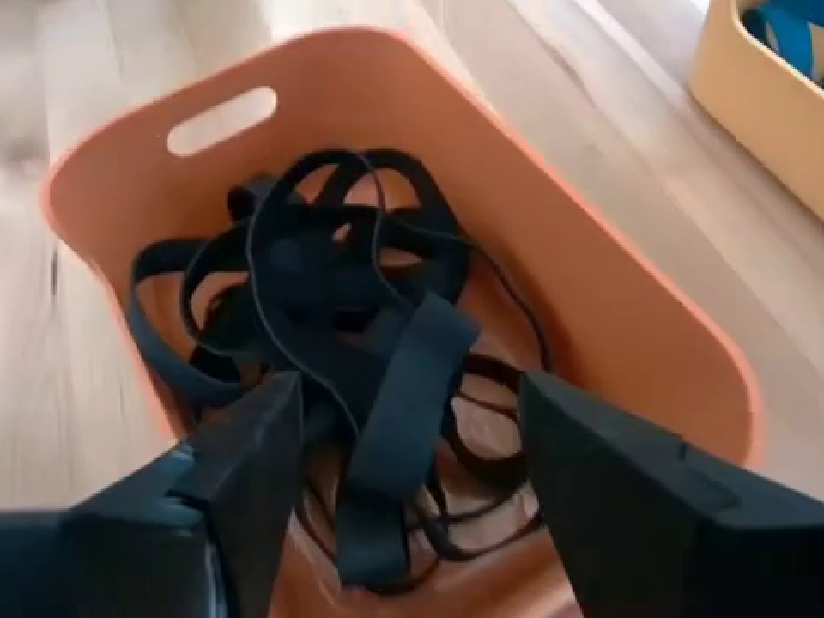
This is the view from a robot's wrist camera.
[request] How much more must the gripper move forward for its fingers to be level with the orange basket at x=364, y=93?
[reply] 5.5 in in the pointing direction.
